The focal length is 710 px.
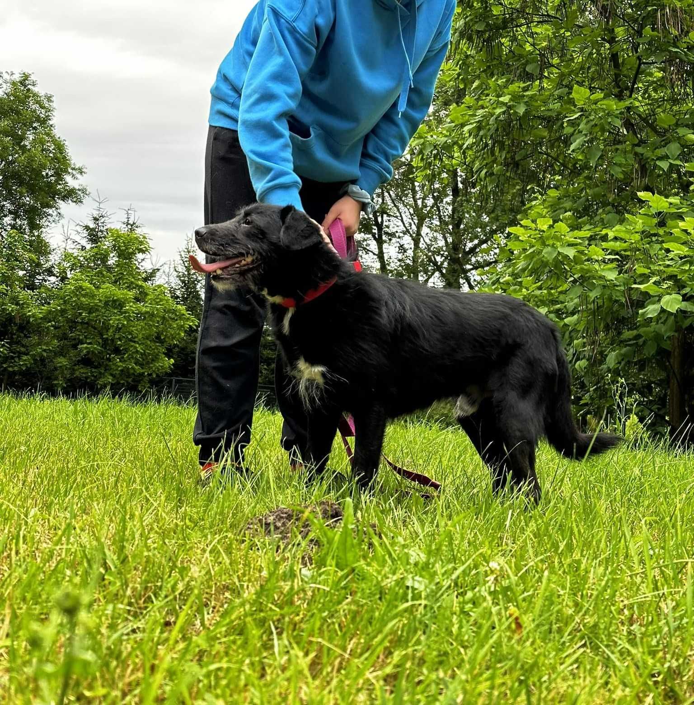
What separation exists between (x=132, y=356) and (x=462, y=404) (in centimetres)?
1555

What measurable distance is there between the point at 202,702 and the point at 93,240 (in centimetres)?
2213

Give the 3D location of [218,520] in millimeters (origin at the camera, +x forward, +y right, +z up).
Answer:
(2312, -420, -549)

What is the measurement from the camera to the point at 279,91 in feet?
10.6

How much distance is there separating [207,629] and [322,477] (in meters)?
1.83

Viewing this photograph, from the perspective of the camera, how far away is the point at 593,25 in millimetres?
8844

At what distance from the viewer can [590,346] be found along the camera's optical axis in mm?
7473

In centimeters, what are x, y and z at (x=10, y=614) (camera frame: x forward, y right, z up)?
(143, -68, -53)

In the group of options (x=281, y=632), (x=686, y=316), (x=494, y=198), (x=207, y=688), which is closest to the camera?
(x=207, y=688)

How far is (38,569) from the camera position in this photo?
1614mm

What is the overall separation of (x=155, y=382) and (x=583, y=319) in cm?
1458

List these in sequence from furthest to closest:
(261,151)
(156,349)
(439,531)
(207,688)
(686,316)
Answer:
(156,349) > (686,316) > (261,151) > (439,531) > (207,688)

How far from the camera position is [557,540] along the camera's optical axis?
2281 mm

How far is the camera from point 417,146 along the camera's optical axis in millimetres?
10148

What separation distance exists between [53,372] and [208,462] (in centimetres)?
1677

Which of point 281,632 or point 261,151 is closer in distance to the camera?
point 281,632

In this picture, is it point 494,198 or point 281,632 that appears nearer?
point 281,632

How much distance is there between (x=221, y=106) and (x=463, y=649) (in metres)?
2.99

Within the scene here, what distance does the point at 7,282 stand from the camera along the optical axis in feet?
65.1

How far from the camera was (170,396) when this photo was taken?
9578 mm

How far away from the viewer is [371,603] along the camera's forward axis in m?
1.60

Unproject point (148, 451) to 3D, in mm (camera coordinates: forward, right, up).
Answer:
(4238, -1186, -592)
